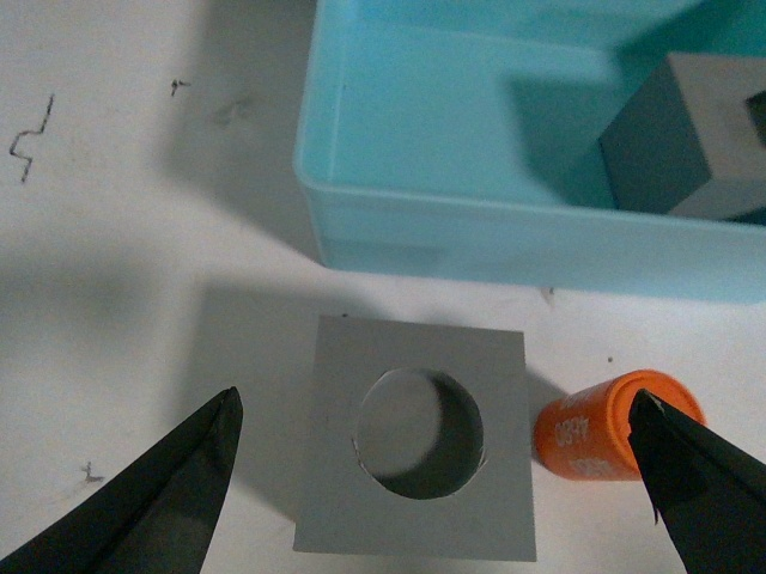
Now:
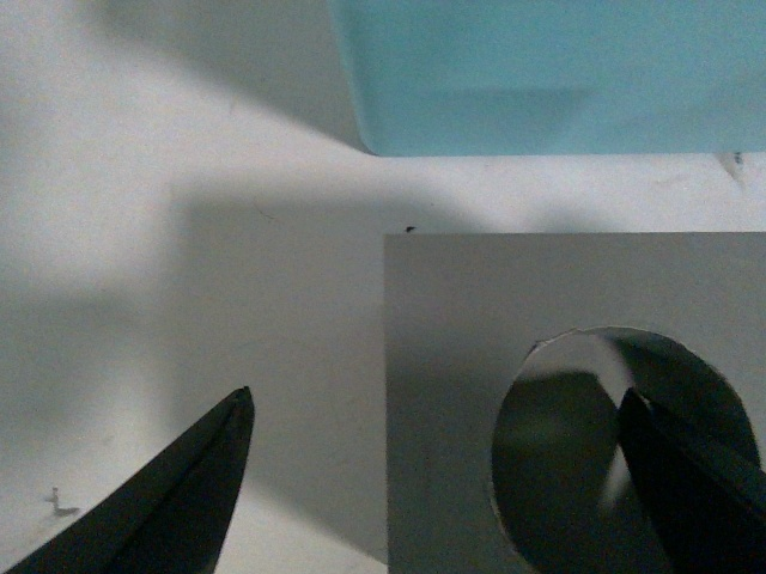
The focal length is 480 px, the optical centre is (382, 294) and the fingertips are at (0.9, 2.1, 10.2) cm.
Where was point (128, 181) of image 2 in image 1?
[167, 269]
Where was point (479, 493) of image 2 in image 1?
[349, 438]
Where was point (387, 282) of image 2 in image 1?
[317, 338]
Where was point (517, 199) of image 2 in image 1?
[412, 302]
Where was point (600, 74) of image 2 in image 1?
[452, 243]
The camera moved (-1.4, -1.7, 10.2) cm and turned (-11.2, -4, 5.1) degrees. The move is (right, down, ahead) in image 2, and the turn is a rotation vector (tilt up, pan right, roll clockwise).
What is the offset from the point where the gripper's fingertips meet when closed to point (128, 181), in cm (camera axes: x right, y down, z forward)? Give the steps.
Match in image 1: (167, 269)
Lens distortion: small
With the camera's turn undone = (167, 269) rotated by (11.2, 4, -5.1) degrees = (196, 193)
Parallax in x = 196 − 128 = 68 px
Pixels from centre = 196 − 382 = -186 px
Depth = (focal length × move right − pixels from centre × move ahead) ÷ parallax = (480 × (-1.4) − (-186) × 10.2) ÷ 68 = (-672 − (-1897.2)) ÷ 68 = 1225.2 ÷ 68 = 18.0 cm
Right of the camera = (x − centre x) × depth ÷ focal length = (128 − 382) × 18.0 ÷ 480 = -9.5 cm
Down from the camera = (y − centre y) × depth ÷ focal length = (181 − 294) × 18.0 ÷ 480 = -4.2 cm
Offset = (right, down, depth) − fingertips = (-9.5, -4.2, 18.0) − (0.9, 2.1, 10.2) = (-10.4, -6.3, 7.8) cm
Between the fingers? no
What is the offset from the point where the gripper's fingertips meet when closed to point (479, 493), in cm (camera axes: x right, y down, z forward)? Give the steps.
Match in image 1: (349, 438)
Lens distortion: small
With the camera's turn undone = (349, 438) rotated by (11.2, 4, -5.1) degrees = (392, 341)
Parallax in y = 341 − 493 = -152 px
Pixels from centre = 341 − 294 = 47 px
Depth = (focal length × move down − pixels from centre × move ahead) ÷ parallax = (480 × (-1.7) − 47 × 10.2) ÷ (-152) = (-816 − 479.4) ÷ (-152) = -1295.4 ÷ (-152) = 8.5 cm
Right of the camera = (x − centre x) × depth ÷ focal length = (479 − 382) × 8.5 ÷ 480 = 1.7 cm
Down from the camera = (y − centre y) × depth ÷ focal length = (493 − 294) × 8.5 ÷ 480 = 3.5 cm
Offset = (right, down, depth) − fingertips = (1.7, 3.5, 8.5) − (0.9, 2.1, 10.2) = (0.8, 1.4, -1.7) cm
Between the fingers? yes
